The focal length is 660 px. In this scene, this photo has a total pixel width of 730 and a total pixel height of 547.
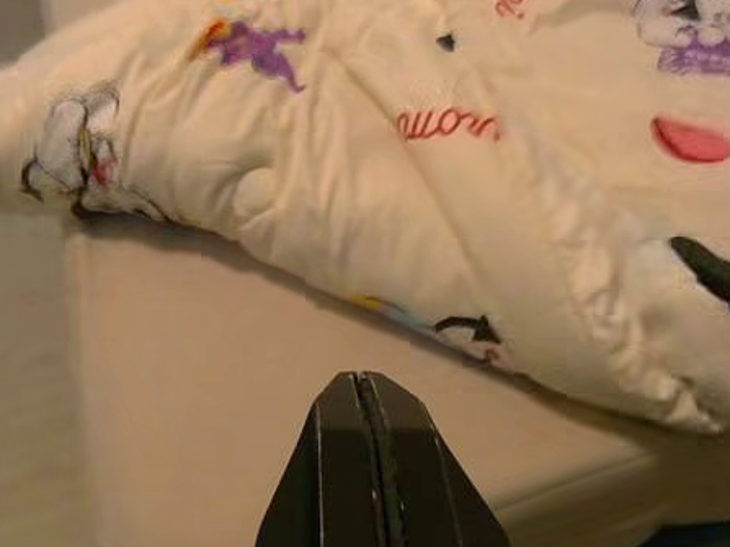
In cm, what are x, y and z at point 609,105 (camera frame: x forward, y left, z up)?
(60.0, -20.8, 14.2)

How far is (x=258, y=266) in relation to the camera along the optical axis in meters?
0.55

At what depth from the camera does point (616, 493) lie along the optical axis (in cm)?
45.1

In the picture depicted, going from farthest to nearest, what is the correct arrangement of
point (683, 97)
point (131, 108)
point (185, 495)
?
point (683, 97) > point (131, 108) > point (185, 495)

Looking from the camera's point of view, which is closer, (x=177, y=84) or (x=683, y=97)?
(x=177, y=84)

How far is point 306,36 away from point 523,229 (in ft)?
0.93

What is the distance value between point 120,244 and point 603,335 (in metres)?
0.40

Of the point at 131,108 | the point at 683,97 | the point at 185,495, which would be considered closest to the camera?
the point at 185,495

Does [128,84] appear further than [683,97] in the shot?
No

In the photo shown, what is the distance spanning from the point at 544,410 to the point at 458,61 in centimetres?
26.4

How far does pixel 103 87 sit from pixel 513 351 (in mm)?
368

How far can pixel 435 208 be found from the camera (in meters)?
0.47

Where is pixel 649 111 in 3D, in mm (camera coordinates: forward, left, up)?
(594, -238, 135)

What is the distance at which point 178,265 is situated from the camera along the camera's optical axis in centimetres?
55.6

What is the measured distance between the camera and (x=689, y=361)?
39.9 centimetres

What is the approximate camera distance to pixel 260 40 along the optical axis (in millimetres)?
559

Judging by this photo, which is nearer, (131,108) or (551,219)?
(551,219)

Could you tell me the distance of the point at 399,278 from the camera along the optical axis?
0.47 metres

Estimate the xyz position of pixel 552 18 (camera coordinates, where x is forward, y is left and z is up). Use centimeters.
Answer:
(70.3, -18.6, 25.4)

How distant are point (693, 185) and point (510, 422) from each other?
228mm

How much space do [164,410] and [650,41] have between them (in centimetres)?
56.9

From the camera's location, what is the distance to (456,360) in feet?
1.59

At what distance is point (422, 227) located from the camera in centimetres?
46.5
